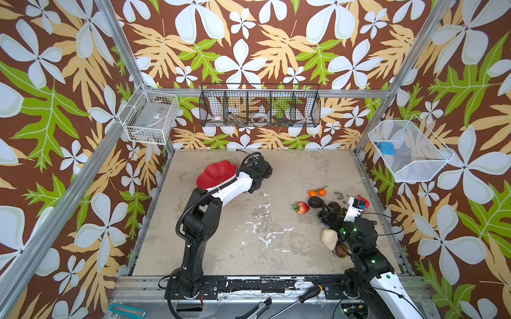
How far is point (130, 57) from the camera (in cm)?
80.7
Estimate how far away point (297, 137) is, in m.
1.19
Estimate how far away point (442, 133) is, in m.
0.69
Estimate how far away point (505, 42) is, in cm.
52.3
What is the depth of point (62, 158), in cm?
54.7
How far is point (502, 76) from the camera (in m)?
0.52
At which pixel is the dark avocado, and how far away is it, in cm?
(315, 202), 94.3 cm
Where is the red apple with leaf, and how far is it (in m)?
(301, 208), 0.931 m
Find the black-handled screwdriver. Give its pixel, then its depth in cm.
(310, 294), 73.0 cm
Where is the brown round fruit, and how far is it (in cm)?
(341, 252), 80.4 cm
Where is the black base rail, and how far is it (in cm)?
(293, 288), 76.4 cm
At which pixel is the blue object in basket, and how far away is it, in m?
(387, 148), 0.872 m
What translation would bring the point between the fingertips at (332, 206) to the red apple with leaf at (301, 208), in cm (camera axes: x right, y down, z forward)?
-9.9, 3.0, 12.7
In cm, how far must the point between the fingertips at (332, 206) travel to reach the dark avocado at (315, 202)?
14.2
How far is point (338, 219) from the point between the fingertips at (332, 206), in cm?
11.2
